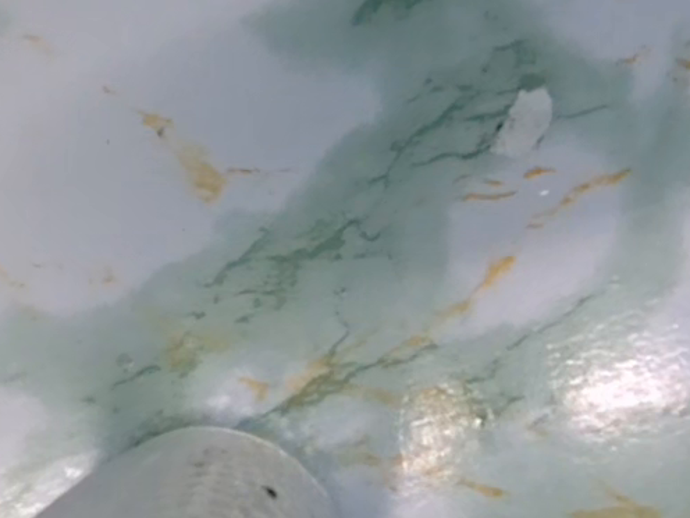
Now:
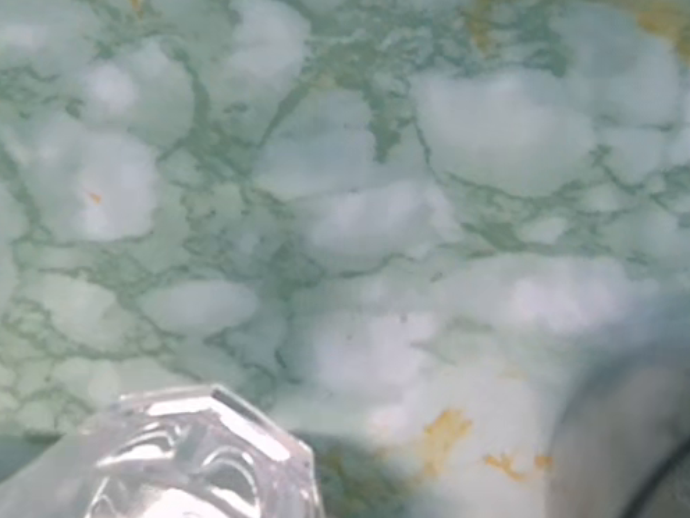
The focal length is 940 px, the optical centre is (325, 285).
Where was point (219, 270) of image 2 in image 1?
out of view
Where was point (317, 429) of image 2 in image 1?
out of view
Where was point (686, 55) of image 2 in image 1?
out of view
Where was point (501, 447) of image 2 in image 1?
out of view
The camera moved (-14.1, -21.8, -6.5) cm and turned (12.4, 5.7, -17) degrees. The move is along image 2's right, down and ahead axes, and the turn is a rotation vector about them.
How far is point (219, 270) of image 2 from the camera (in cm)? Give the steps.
In image 1: out of view, so can't triangulate
Depth ≈ 19.6 cm
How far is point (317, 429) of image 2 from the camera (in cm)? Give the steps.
In image 1: out of view, so can't triangulate
Depth ≈ 19.8 cm
